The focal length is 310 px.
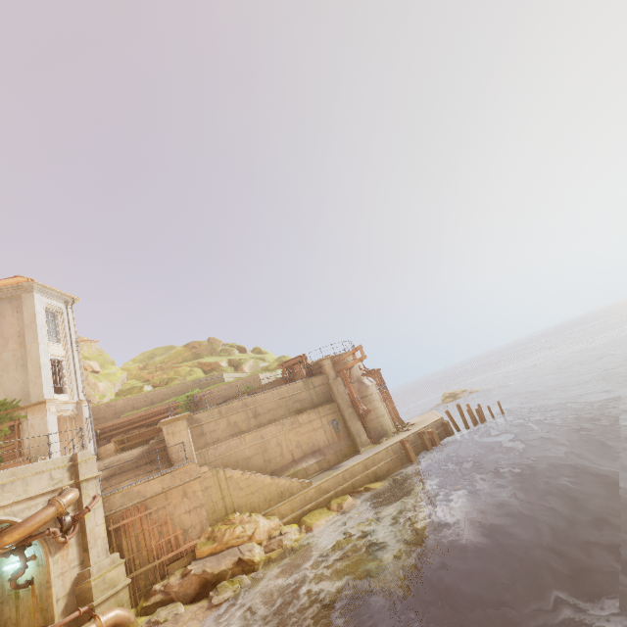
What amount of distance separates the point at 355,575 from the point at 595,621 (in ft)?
20.7

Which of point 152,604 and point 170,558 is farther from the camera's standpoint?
point 170,558

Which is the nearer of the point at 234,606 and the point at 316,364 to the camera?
the point at 234,606

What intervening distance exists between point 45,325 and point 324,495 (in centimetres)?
2166

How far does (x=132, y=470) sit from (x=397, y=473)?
584 inches

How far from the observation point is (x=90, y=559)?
11.2m

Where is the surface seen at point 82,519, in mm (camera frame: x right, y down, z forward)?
(-8509, 7606, 11562)

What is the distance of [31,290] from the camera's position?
21.7 metres

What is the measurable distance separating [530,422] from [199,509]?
22073mm

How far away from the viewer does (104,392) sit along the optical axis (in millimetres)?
28141

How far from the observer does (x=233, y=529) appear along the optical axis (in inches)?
543

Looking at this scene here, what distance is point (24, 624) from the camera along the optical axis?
10.6 meters

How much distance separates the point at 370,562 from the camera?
10789mm

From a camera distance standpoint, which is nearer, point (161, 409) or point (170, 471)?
point (170, 471)

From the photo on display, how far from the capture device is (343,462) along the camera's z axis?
20172 mm

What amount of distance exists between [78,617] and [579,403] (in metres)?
29.4

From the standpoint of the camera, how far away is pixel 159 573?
1249 cm

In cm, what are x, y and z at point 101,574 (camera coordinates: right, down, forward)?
(-741, 912, 1095)

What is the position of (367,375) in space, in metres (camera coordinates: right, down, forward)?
(4.34, 4.96, 25.02)

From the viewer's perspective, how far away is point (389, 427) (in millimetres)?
23781

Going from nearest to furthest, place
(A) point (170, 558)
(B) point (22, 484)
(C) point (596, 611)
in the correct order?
(C) point (596, 611) < (B) point (22, 484) < (A) point (170, 558)

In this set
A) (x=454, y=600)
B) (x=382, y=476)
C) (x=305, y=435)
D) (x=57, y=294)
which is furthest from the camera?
(x=57, y=294)

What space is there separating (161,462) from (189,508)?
11.9 feet
